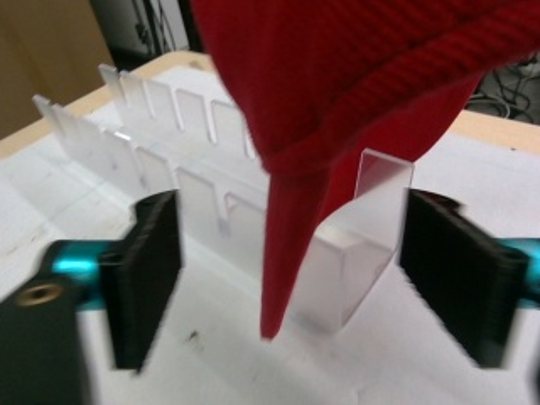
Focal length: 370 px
Q: How much farther than the point near (x=292, y=245) is the spot at pixel (x=475, y=206) from the camera? (in centimeters) Digits only.
A: 15.6
Q: Please report the distance between the lens and the spot at pixel (x=37, y=166). (in centimeters) Digits only.
A: 33.8
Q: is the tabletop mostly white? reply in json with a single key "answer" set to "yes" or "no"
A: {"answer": "yes"}
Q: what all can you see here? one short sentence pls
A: there's a red piece of fabric, a clear plastic slotted rack, a white tabletop with a wooden edge, some cables in the background and two dark gripper fingers.
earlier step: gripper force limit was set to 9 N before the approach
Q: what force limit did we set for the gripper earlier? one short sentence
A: the gripper force limit was set to 9 N.
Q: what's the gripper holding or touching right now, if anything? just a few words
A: nothing that i can see
Q: Please report the distance between the lens and the spot at pixel (x=421, y=353). (in centimeters) Digits only.
A: 17.8
